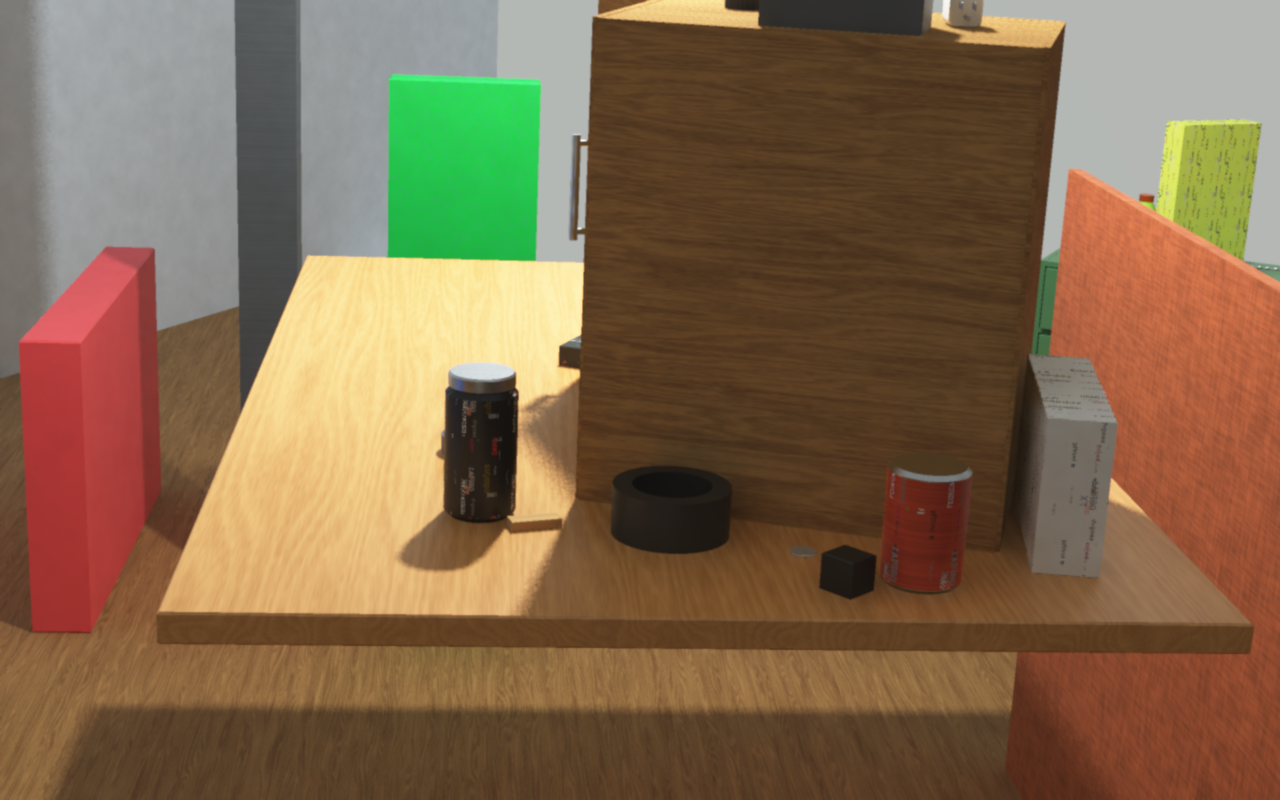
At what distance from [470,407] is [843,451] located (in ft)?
1.16

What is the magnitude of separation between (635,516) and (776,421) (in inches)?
6.67

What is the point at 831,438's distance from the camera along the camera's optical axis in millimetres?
1822

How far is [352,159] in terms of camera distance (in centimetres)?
657.4

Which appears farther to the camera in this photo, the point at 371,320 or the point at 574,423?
the point at 371,320

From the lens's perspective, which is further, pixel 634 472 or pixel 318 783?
pixel 318 783

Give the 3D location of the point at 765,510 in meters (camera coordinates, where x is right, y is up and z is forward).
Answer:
(0.121, -0.106, 1.858)

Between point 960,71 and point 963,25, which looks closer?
point 960,71

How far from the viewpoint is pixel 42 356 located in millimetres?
3486

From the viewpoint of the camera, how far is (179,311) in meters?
5.88

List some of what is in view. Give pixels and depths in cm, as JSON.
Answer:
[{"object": "block", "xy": [847, 572], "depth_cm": 167.8}, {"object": "can", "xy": [925, 523], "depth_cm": 168.0}]

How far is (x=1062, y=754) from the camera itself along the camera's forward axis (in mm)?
2957

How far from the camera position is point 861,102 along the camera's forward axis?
5.685 ft

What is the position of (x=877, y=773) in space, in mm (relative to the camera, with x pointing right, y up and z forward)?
(397, -625, 3234)

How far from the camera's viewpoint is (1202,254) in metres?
2.43

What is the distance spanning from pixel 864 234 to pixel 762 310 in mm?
121

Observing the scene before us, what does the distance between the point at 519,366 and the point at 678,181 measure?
0.62 meters

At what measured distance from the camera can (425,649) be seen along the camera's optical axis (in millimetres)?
3641
